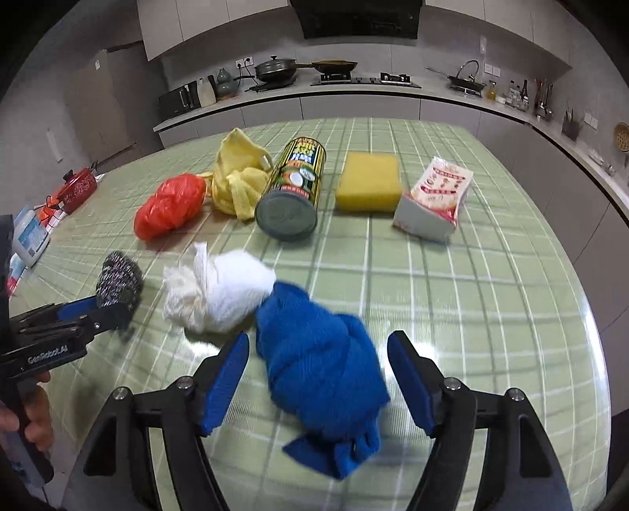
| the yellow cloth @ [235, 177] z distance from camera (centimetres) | 21.6 |
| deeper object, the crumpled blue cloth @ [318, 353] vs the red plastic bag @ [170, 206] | red plastic bag |
